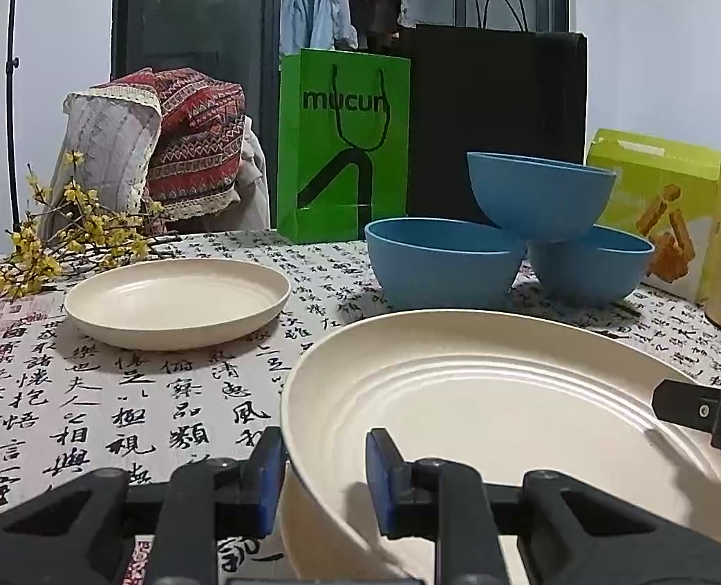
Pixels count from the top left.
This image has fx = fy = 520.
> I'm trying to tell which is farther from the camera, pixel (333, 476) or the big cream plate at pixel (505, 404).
The big cream plate at pixel (505, 404)
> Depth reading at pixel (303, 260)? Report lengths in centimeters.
63.4cm
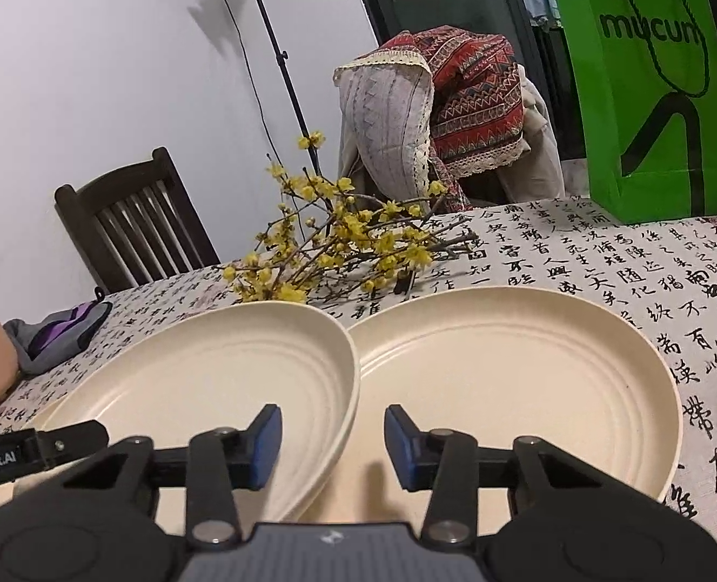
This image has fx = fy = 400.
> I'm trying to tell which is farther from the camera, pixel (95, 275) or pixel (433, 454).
Pixel (95, 275)
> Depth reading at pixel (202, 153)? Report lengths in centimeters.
122.8cm
